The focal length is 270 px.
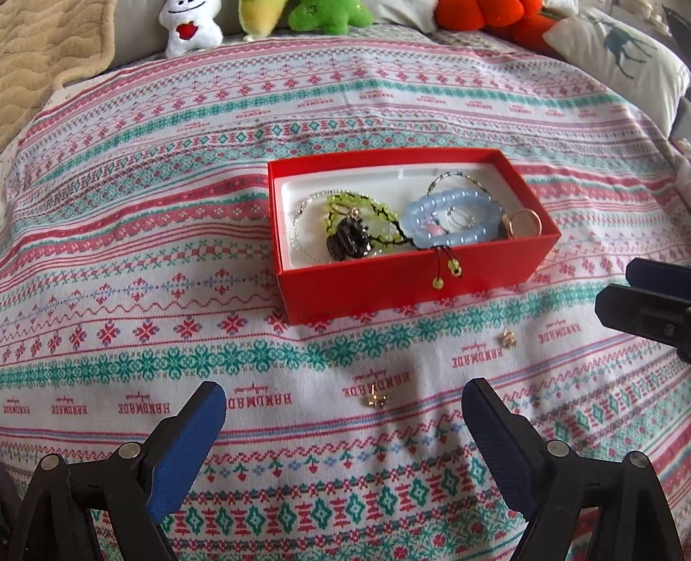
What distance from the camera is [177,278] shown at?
0.630 feet

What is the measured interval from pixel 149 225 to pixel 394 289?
0.20m

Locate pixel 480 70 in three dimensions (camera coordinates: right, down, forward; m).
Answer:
(0.203, -0.332, 0.362)

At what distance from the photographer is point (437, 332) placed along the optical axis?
18.8 centimetres

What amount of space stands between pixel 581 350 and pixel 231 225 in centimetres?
27.9

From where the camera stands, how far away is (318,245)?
185 millimetres

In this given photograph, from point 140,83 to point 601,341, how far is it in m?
0.61

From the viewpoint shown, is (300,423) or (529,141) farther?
(529,141)

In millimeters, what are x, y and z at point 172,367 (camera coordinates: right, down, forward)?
(-102, 45, 162)

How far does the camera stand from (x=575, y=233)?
244 millimetres

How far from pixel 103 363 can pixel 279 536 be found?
0.15 m

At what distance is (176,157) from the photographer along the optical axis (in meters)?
0.25

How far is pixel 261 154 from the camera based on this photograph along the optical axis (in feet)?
0.84

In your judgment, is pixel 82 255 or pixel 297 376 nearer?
pixel 297 376

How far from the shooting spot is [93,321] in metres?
0.17

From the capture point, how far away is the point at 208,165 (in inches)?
9.63

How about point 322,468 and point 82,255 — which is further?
point 82,255

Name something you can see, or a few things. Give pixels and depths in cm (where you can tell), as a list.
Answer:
- black hair clip [348,244]: 16.3 cm
- green bead bracelet [367,220]
- red box [389,289]: 18.2 cm
- blue bead bracelet [454,220]
- gold ring [523,222]
